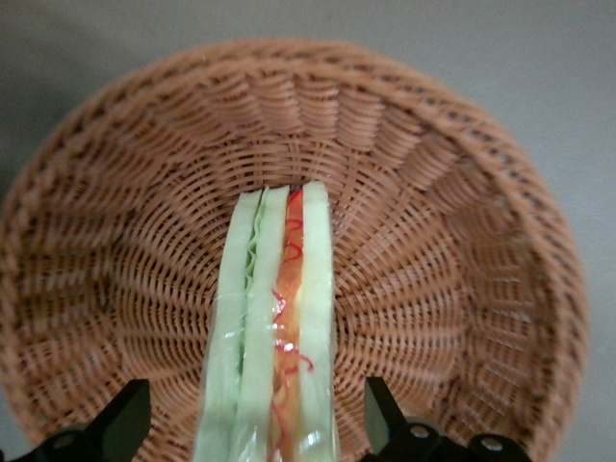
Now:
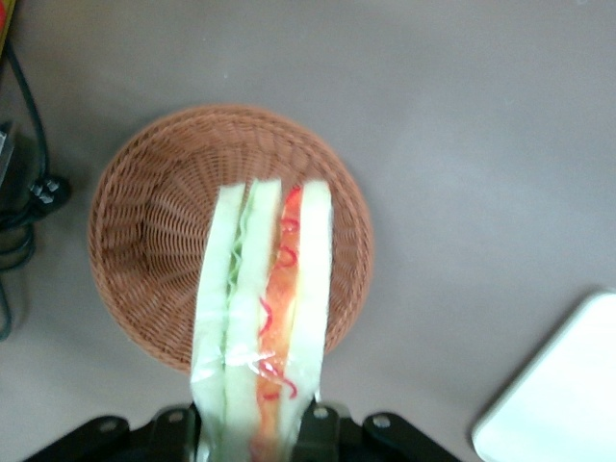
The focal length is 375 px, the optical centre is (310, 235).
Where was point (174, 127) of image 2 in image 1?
[162, 89]
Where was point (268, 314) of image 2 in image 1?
moved
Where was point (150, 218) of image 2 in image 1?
[122, 272]
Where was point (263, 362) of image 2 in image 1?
moved
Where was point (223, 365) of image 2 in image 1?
moved
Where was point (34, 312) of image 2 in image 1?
out of view
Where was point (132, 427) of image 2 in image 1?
out of view
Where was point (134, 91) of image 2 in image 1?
[88, 25]
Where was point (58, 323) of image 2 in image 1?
out of view
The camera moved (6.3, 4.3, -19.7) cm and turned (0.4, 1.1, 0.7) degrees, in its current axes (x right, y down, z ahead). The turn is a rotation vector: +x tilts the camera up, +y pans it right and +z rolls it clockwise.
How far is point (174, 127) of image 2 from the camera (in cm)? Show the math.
In image 1: (162, 89)
Lens distortion: small
Corrected for the turn = (162, 89) rotated by (-0.4, -1.1, -0.7) degrees = (152, 93)
Disparity in y = 93 − 127 = -34 px
Pixels from centre = 93 − 235 = -142 px
Depth = (focal length × move down − pixels from centre × move ahead) ÷ disparity = (375 × 4.3 − (-142) × (-19.7)) ÷ (-34) = (1612.5 − 2797.4) ÷ (-34) = -1184.9 ÷ (-34) = 34.9 cm
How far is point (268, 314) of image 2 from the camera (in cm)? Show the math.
In image 1: it moved, so can't triangulate
Depth by eye ≈ 12.0 cm
